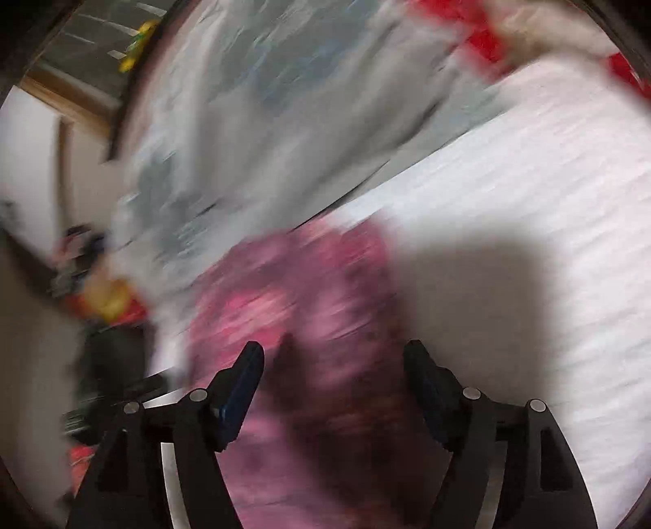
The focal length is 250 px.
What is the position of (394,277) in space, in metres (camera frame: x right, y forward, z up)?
(0.036, 0.138, 0.001)

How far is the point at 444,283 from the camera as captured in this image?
114 mm

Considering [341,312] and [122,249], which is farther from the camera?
[122,249]

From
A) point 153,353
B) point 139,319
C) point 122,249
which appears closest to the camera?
point 122,249

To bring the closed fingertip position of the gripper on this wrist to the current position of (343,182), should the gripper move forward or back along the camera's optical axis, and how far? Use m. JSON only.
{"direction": "forward", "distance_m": 0.075}

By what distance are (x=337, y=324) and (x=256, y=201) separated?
154mm

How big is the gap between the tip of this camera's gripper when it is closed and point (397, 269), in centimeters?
5.7

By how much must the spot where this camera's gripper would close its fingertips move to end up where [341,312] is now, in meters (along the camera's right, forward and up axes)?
(0.005, 0.007, 0.018)

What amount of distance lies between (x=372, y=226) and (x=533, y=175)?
0.112m

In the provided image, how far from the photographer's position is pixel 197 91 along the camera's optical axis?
0.157m

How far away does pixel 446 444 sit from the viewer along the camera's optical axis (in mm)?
61

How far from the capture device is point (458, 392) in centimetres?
7.2

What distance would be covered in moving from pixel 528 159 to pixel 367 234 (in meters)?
0.117

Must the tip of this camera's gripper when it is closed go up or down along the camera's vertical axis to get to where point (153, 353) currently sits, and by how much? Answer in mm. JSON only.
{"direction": "down", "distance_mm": 217}

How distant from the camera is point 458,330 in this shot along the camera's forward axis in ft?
0.323

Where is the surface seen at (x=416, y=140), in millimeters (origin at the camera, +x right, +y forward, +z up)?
(68, 168, 109)

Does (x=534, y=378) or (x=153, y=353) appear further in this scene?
(x=153, y=353)

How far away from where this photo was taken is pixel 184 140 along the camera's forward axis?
192mm

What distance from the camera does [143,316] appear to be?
828mm

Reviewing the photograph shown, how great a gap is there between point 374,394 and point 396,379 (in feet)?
0.040

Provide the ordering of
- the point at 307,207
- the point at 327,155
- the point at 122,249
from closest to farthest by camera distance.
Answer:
the point at 327,155 → the point at 307,207 → the point at 122,249

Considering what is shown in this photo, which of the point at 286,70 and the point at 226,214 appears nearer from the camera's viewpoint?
the point at 286,70

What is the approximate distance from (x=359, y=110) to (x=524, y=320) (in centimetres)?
17.0

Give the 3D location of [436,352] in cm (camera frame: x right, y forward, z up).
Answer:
(4.8, 10.2, -3.3)

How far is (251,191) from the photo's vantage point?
218 mm

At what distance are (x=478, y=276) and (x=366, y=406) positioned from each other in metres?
0.079

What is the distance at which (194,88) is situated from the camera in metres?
0.156
